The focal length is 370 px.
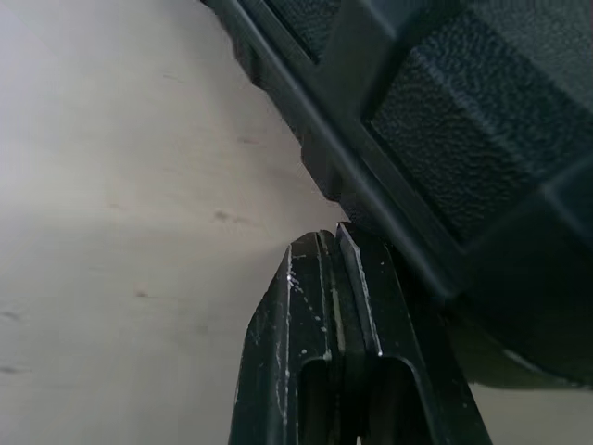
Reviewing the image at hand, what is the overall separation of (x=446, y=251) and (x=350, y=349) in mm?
23

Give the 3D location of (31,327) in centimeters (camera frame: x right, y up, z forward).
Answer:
(-5.8, -2.3, 7.8)

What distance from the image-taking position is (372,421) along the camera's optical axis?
0.199 ft

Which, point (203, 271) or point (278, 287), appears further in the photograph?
point (203, 271)

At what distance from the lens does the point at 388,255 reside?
7.1 cm

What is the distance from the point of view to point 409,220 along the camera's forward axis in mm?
67

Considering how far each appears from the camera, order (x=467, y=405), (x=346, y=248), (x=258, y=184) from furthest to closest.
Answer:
(x=258, y=184), (x=346, y=248), (x=467, y=405)

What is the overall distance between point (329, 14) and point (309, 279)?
50 millimetres

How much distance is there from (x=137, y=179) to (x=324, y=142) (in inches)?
2.07

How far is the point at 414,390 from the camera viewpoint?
0.052 meters

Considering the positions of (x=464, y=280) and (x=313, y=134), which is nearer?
(x=464, y=280)

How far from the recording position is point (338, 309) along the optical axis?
0.210 ft

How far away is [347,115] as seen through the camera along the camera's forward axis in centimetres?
7.4

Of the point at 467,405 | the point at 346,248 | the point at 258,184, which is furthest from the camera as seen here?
the point at 258,184

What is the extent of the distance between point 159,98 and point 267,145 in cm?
3.6

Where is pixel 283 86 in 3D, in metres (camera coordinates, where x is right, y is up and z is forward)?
(-0.004, 0.034, 0.093)

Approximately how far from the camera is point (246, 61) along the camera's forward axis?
106mm

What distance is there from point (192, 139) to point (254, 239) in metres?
0.036

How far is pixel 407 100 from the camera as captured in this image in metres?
0.062

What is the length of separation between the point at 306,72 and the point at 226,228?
44mm

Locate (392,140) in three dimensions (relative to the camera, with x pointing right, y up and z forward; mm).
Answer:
(17, 15, 67)

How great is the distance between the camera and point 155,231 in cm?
9.3
